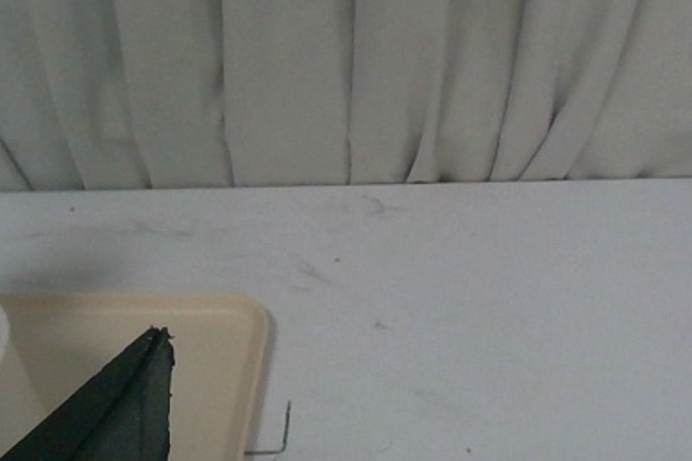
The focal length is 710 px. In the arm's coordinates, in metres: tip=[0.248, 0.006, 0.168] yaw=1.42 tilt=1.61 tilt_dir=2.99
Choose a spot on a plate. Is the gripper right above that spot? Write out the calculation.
Plate: at (222, 451)
Going straight down, the gripper lands: below the image
Offset right in the image: about -0.096 m
Offset up in the image: about 0.197 m
Image right, in the arm's axes = (cos(yaw), sin(yaw)) = (cos(1.42), sin(1.42)) = (0.150, 0.989)
Image up, in the arm's axes = (-sin(yaw), cos(yaw)) = (-0.989, 0.150)
Move = offset right * image right + offset up * image up = -0.096 * (0.150, 0.989) + 0.197 * (-0.989, 0.150) = (-0.209, -0.065) m
Target = tip + move = (0.248, 0.006) + (-0.209, -0.065) = (0.039, -0.059) m
Distance to move = sqrt((-0.209)^2 + (-0.065)^2) = 0.219 m
Lined up (within 0.02 m)? 0.219 >= 0.02, so no
